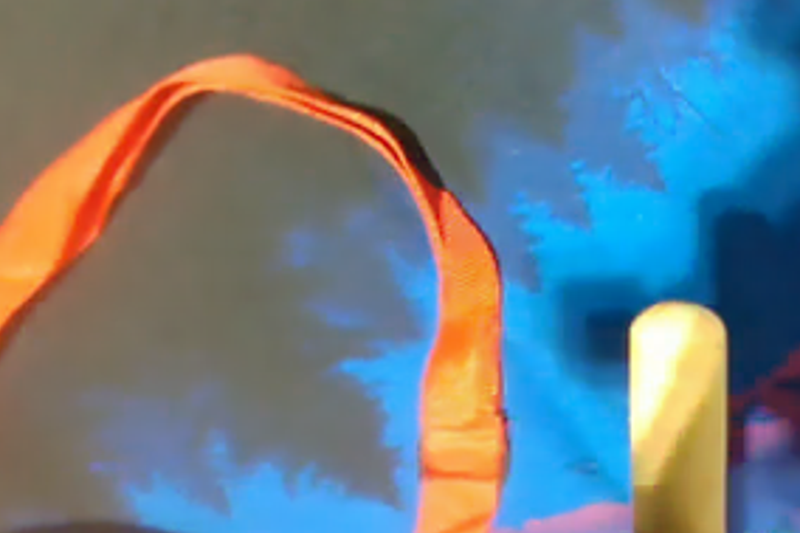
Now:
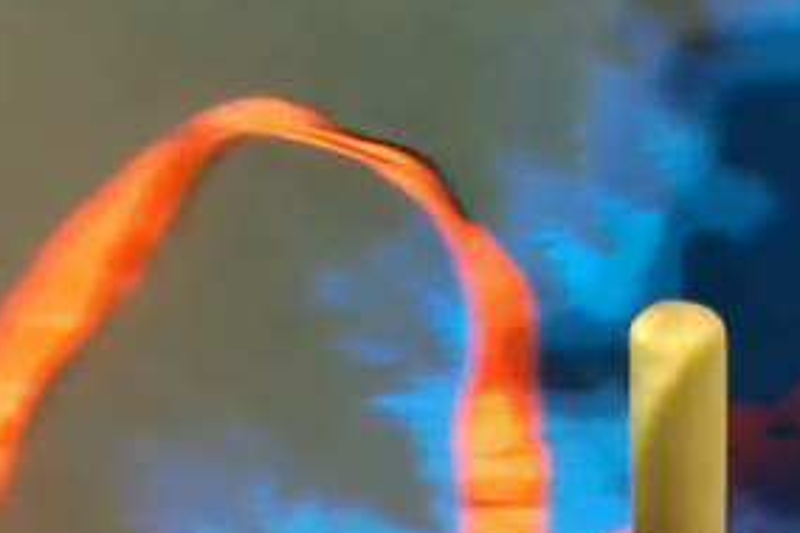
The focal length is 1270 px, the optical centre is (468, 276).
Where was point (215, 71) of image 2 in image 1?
[184, 20]
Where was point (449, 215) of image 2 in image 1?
[418, 180]
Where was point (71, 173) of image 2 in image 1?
[36, 119]
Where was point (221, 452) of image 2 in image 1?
[184, 408]
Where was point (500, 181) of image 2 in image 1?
[475, 147]
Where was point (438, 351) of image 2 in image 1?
[406, 318]
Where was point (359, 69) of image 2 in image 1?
[332, 23]
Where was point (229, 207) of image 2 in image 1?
[196, 160]
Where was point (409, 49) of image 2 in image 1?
[385, 5]
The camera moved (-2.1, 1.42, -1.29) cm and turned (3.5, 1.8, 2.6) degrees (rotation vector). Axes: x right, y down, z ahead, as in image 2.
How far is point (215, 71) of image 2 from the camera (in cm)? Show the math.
Same point in image 1: (184, 20)
Lens distortion: small
Without the rotation = (184, 20) rotated by (-3.5, -1.8, -2.6) degrees = (135, 112)
Disparity in x = 135 - 215 = -80 px
Pixels from centre = 135 - 468 = -333 px
Depth = (focal length * move right - pixels from centre * move ahead) / disparity = (1270 * (-2.1) - (-333) * (-1.29)) / (-80) = (-2667 - 429.57) / (-80) = -3096.57 / (-80) = 38.7 cm
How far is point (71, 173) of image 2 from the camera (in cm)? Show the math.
Same point in image 1: (36, 119)
Lens distortion: small
Without the rotation = (36, 119) rotated by (-3.5, -1.8, -2.6) degrees = (-12, 217)
Disparity in x = -12 - 71 = -83 px
Pixels from centre = -12 - 468 = -480 px
Depth = (focal length * move right - pixels from centre * move ahead) / disparity = (1270 * (-2.1) - (-480) * (-1.29)) / (-83) = (-2667 - 619.2) / (-83) = -3286.2 / (-83) = 39.6 cm
